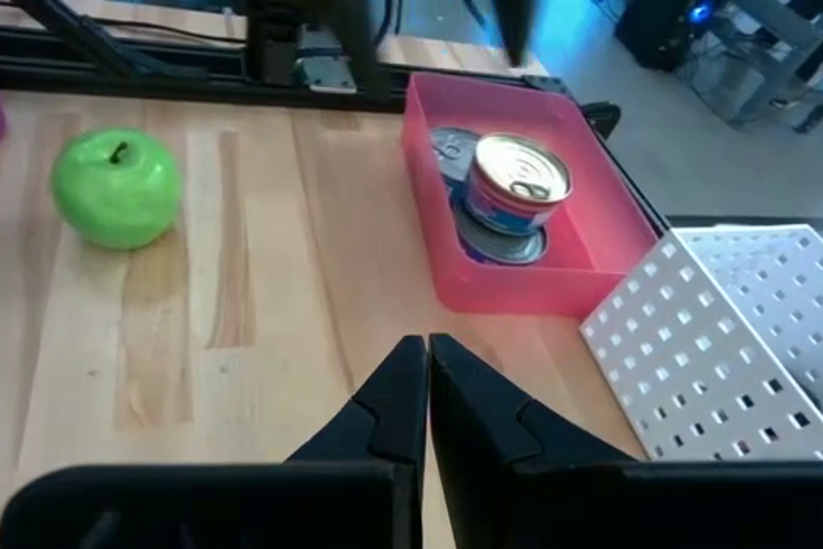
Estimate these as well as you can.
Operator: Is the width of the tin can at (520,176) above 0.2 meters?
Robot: No.
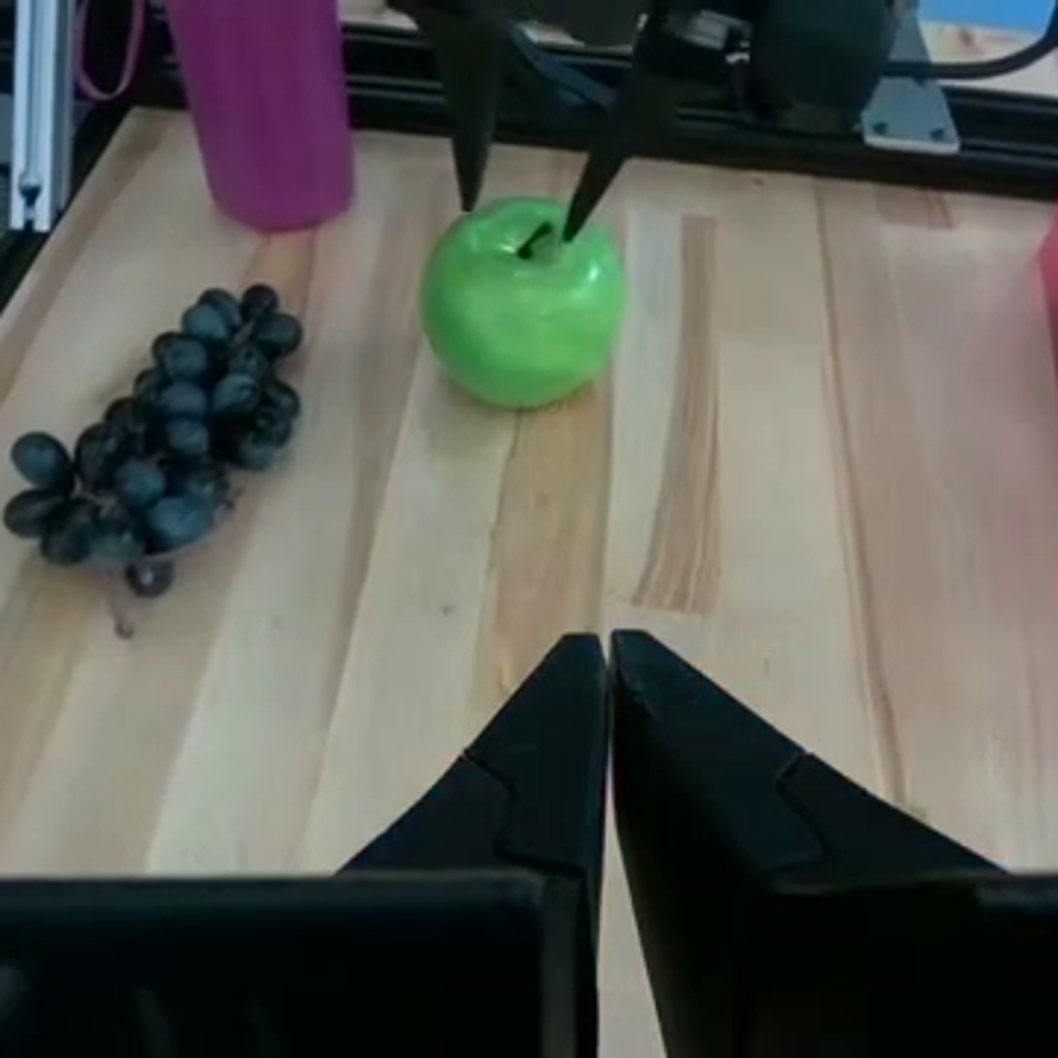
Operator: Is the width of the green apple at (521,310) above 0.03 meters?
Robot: Yes.
